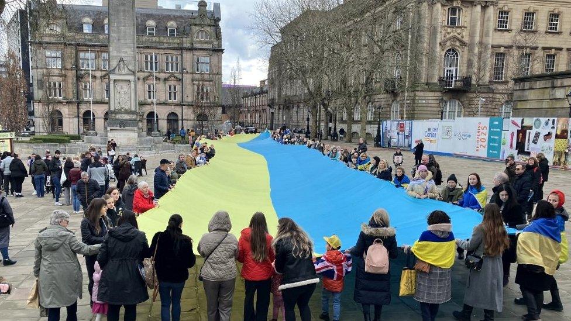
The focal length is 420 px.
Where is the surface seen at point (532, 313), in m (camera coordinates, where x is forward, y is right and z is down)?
(6.04, 3.56, 2.21)

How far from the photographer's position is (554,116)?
2433cm

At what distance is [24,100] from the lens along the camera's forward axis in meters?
51.3

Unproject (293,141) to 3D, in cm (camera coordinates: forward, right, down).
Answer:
(2508, 51, -116)

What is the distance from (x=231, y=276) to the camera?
529 cm

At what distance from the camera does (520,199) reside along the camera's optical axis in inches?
357

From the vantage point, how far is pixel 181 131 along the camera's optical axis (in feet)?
148

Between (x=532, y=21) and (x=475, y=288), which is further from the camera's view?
(x=532, y=21)

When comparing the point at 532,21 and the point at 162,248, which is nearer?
the point at 162,248

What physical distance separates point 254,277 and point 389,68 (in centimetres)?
3452

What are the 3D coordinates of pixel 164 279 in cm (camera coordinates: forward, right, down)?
(541, -156, 154)

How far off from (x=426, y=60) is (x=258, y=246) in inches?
1647

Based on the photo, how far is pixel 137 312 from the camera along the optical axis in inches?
249

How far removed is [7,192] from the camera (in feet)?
54.4

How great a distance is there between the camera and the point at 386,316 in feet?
20.5

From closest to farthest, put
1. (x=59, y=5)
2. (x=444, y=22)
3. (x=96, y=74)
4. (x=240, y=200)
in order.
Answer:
1. (x=240, y=200)
2. (x=59, y=5)
3. (x=444, y=22)
4. (x=96, y=74)

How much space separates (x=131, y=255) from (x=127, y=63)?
28974 millimetres

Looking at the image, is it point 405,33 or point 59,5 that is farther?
point 405,33

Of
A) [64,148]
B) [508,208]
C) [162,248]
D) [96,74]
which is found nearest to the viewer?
[162,248]

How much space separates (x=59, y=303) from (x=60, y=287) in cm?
20

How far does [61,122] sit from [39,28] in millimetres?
48849

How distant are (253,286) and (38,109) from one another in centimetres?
6195

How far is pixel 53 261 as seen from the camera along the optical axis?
17.6ft
